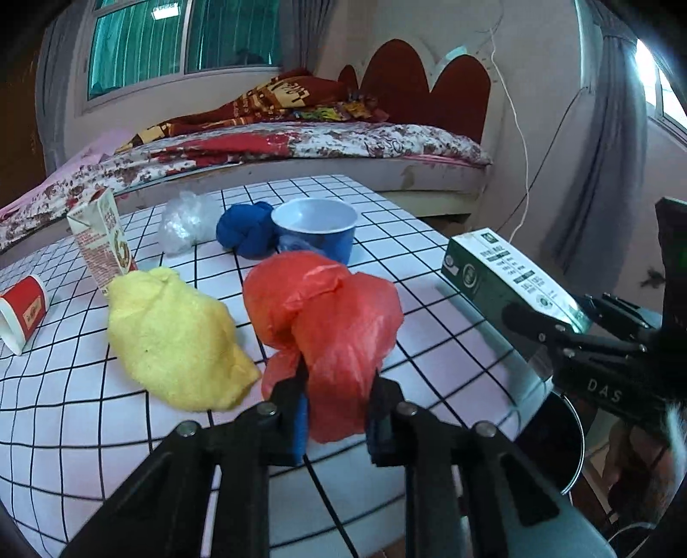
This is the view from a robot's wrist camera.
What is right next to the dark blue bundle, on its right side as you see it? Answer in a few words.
a blue tub, white inside

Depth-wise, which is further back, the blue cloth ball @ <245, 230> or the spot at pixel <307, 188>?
spot at pixel <307, 188>

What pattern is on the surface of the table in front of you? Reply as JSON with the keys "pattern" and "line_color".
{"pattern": "grid", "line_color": "black"}

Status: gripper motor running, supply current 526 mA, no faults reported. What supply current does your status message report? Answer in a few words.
526 mA

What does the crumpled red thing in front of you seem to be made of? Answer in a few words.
thin plastic

